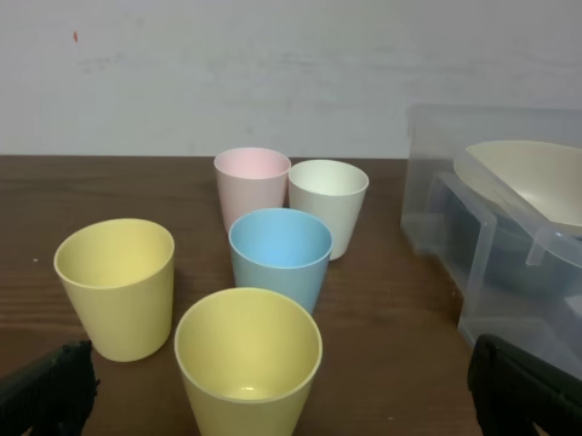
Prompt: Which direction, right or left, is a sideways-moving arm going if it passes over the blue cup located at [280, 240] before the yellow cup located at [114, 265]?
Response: left

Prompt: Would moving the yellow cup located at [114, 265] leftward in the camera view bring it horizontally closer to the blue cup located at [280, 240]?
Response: no

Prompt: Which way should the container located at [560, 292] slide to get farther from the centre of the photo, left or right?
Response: right

